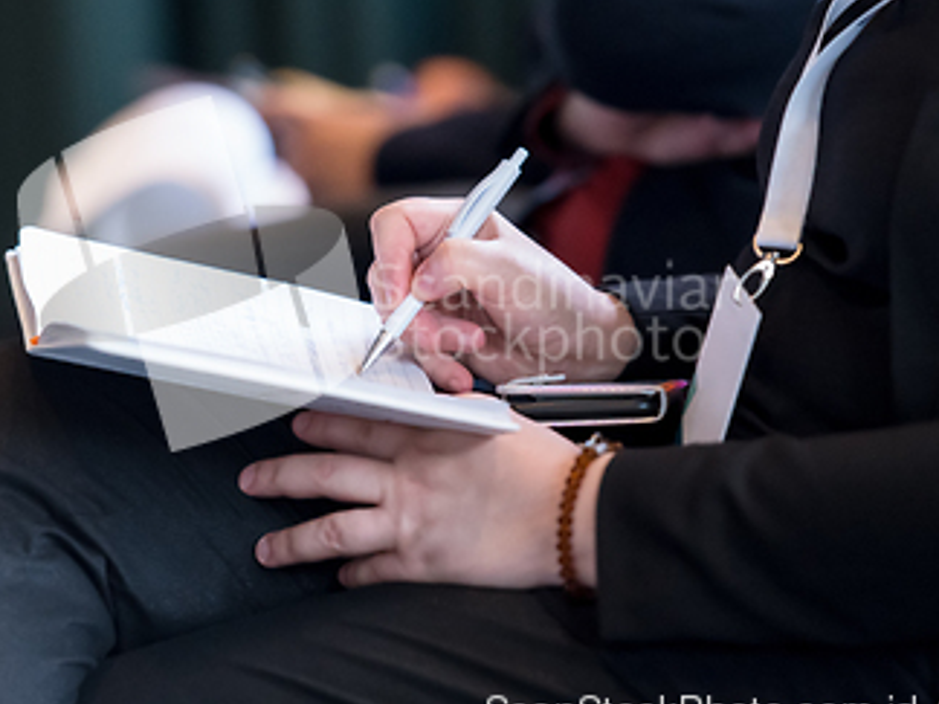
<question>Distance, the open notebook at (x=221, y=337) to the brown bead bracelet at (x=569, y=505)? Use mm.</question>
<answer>Looks like 176 mm.</answer>
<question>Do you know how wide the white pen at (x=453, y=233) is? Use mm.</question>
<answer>Looks like 10 mm.</answer>
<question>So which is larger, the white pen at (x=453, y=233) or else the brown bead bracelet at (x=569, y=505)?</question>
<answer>The white pen, at its longest.</answer>
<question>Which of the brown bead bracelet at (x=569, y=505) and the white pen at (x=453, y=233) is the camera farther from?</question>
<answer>The white pen is more distant.</answer>
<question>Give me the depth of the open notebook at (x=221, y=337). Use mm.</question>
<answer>The depth is 806 mm.</answer>
